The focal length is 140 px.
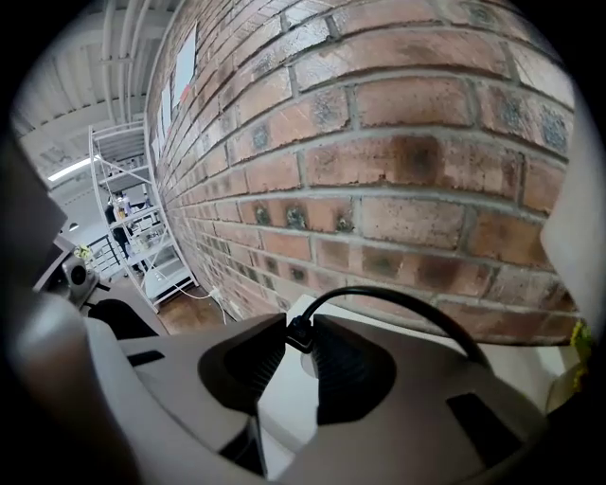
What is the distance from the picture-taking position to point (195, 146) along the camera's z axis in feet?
1.00

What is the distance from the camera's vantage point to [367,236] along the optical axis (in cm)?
15.8

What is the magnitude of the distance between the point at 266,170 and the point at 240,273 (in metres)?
0.34

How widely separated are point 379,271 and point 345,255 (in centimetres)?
4.9

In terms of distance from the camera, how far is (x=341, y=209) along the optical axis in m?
0.16

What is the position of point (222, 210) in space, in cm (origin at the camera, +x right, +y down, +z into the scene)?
(-20.9, -7.8, 34.0)

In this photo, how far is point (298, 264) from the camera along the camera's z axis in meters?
0.25

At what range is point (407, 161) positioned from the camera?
0.10m

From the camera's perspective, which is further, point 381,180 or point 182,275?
point 182,275

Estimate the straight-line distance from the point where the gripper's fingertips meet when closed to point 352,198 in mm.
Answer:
127

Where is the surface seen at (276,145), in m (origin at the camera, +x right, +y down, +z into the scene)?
(-0.036, -0.132, 0.175)

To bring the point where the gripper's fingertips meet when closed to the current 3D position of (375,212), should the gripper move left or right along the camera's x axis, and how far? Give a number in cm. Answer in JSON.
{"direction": "right", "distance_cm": 8.7}

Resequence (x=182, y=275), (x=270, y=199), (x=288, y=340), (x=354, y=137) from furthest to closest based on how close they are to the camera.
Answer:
(x=182, y=275), (x=270, y=199), (x=354, y=137), (x=288, y=340)

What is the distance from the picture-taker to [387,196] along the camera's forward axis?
0.13 metres

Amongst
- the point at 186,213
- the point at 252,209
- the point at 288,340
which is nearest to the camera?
the point at 288,340

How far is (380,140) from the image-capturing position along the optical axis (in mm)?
109

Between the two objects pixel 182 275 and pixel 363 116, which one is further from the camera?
pixel 182 275

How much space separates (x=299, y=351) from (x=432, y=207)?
23.5cm

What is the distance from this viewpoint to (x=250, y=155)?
0.681 ft

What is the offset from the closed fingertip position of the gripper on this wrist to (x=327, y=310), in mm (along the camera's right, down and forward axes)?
(51, 68, 124)

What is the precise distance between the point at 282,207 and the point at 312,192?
6.1 cm

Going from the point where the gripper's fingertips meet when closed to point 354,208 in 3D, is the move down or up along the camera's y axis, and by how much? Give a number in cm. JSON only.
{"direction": "up", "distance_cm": 8.9}

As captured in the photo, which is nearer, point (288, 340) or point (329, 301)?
point (288, 340)

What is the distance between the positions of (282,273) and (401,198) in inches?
9.61

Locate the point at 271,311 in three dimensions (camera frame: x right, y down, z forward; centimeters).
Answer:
(-9.6, 22.2, 41.5)

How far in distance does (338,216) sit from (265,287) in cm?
28.7

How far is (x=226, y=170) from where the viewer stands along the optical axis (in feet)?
0.85
